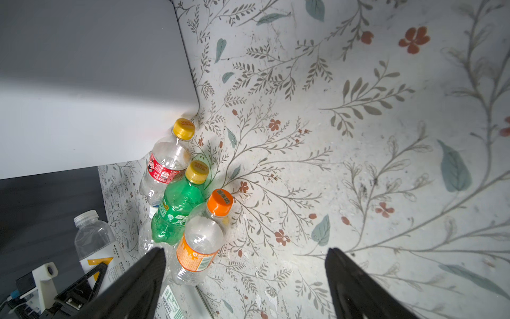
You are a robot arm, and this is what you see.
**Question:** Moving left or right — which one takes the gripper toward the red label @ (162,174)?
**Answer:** left

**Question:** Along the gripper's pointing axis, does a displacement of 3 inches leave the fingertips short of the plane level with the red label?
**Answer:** Yes

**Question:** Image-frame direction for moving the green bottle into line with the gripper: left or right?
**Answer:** right

